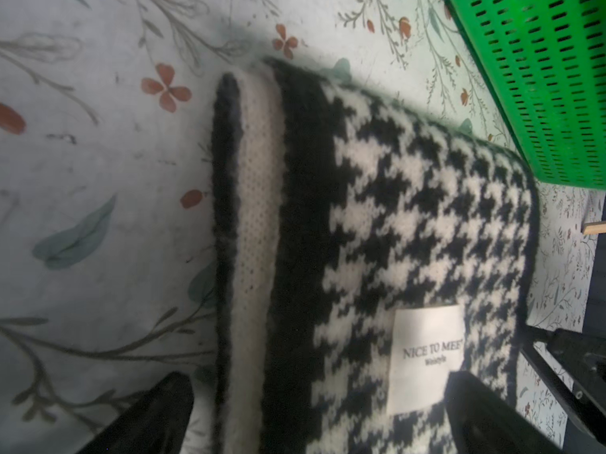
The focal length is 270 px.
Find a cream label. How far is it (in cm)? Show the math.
Pixel: (425, 358)
Edge pixels: (423, 409), (430, 307)
Size in the image = √((430 - 423)² + (409 - 307)²) = 102 px
True size ≈ 4.4 cm
Distance = focal length × true size / size in the image = 270 × 4.4 / 102 = 11.6 cm
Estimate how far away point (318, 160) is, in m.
0.077
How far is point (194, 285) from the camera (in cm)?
10.3
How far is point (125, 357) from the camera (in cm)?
9.2
